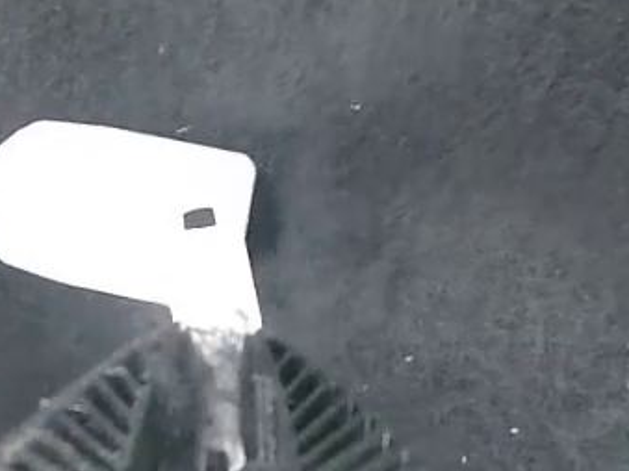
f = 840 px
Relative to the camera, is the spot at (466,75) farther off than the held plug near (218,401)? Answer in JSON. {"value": true}
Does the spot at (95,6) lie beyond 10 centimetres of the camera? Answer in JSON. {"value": true}
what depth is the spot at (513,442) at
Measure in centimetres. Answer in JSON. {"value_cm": 19.7}
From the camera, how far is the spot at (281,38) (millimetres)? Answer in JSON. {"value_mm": 166}
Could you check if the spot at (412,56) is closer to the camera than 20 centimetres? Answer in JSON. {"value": true}
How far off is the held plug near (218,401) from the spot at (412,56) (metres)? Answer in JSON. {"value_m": 0.079}
